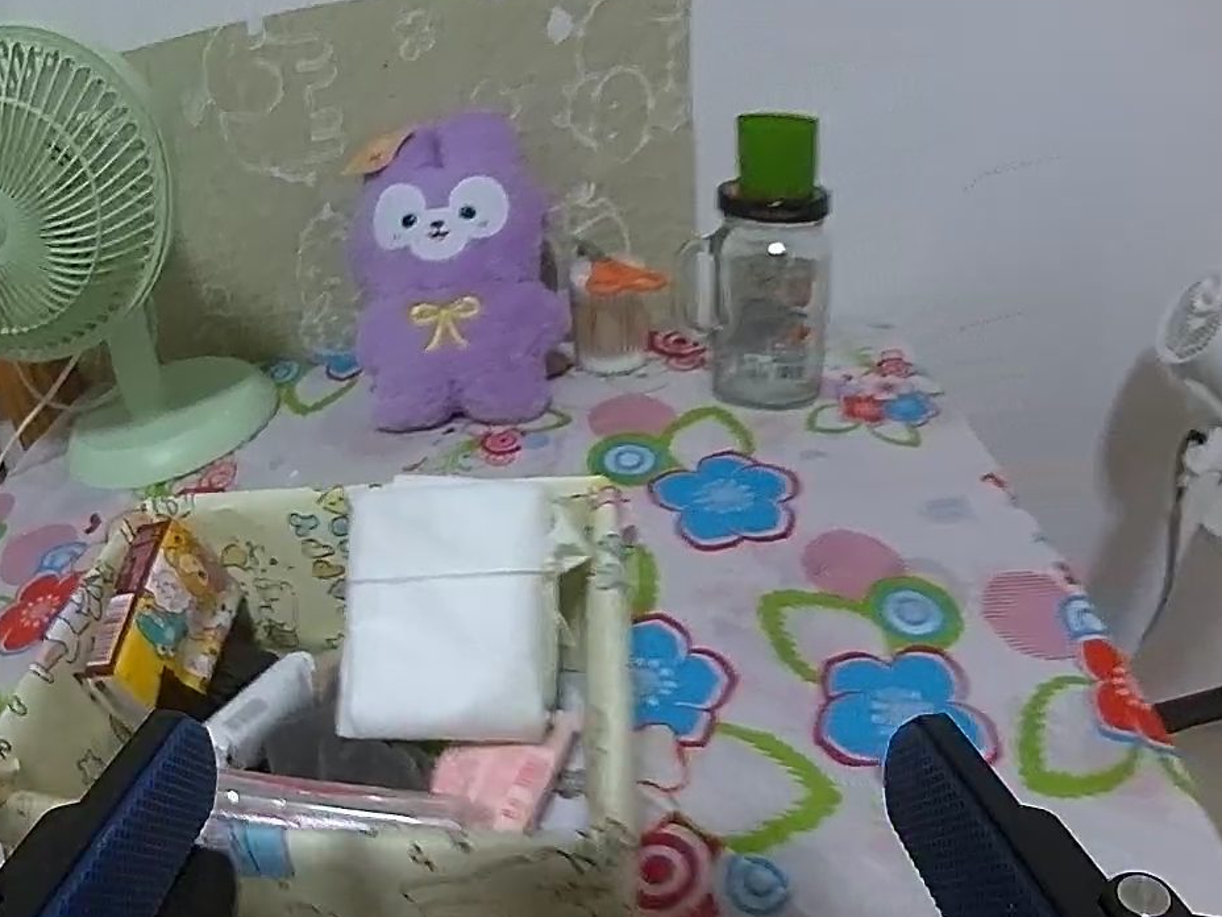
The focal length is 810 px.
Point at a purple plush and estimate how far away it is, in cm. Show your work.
Position in the image: (462, 320)
Endpoints: (357, 280), (540, 263)
Size in the image = √((540 - 357)² + (280 - 263)²) = 184 px
True size ≈ 12.3 cm
Distance = focal length · true size / size in the image = 810 · 12.3 / 184 = 54.1 cm
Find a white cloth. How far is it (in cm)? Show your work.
Position in the image: (448, 611)
Endpoints: (444, 740), (459, 479)
Size in the image = √((459 - 444)² + (740 - 479)²) = 261 px
True size ≈ 8.7 cm
Distance = focal length · true size / size in the image = 810 · 8.7 / 261 = 27.0 cm
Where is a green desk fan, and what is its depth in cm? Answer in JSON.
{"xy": [16, 154], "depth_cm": 33.9}
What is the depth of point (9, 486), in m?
0.524
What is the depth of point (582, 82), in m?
0.536
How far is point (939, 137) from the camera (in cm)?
54.4
